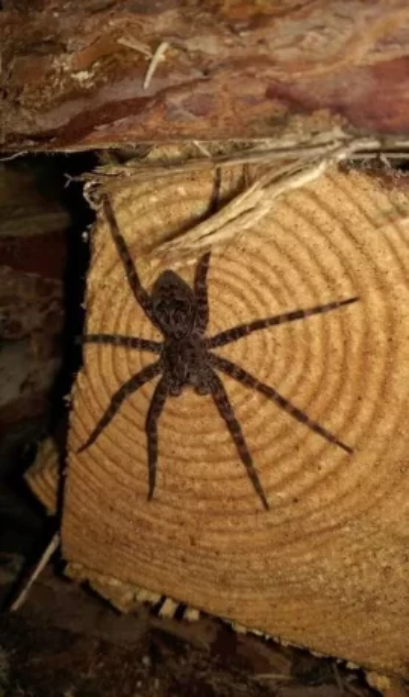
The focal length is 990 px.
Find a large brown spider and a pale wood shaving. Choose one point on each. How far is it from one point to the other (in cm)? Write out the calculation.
Large brown spider: pixel (191, 355), depth ≈ 21.4 cm
Pale wood shaving: pixel (246, 208), depth ≈ 18.4 cm
Gap in the image plane ≈ 3.0 cm
Depth gap = 21.4 - 18.4 = 3.0 cm
Total distance = √(gap in the image plane² + depth gap²) = √(3.0² + 3.0²) = 4.2 cm
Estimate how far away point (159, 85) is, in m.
0.174
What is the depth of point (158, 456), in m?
0.224
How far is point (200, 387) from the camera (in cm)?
21.4
